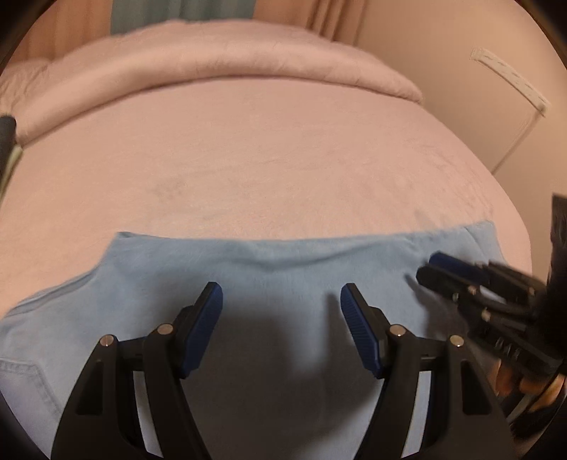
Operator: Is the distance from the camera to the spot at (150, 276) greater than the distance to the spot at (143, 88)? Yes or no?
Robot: no
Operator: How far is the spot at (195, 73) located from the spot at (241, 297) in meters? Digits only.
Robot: 0.390
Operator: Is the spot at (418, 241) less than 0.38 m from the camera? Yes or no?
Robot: yes
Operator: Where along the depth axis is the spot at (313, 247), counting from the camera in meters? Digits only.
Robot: 0.159
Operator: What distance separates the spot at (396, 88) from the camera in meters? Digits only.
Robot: 0.517
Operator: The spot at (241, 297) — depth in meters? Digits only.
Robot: 0.132
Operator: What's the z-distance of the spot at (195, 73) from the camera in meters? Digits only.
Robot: 0.295
